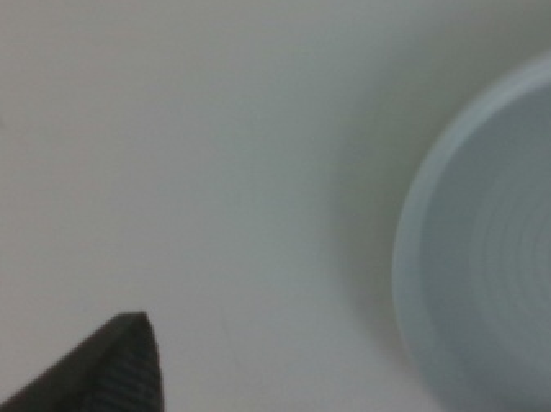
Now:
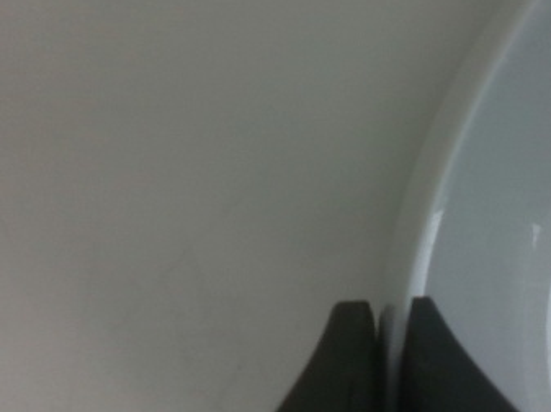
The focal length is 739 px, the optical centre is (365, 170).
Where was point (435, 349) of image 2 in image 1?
on the gripper
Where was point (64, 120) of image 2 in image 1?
out of view
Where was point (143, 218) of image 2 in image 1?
out of view
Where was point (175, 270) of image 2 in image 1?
out of view
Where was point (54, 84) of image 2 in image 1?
out of view
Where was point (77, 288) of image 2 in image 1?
out of view
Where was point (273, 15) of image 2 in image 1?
out of view
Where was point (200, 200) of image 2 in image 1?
out of view
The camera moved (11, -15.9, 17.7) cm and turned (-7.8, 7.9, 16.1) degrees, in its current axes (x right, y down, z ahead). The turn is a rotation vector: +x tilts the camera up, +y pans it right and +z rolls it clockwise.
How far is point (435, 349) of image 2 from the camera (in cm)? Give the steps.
Match in image 1: it moves with the camera, so can't triangulate
Estimated depth: about 10.1 cm
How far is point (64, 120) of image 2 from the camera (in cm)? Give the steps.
Match in image 1: out of view, so can't triangulate
Estimated depth: about 12.3 cm
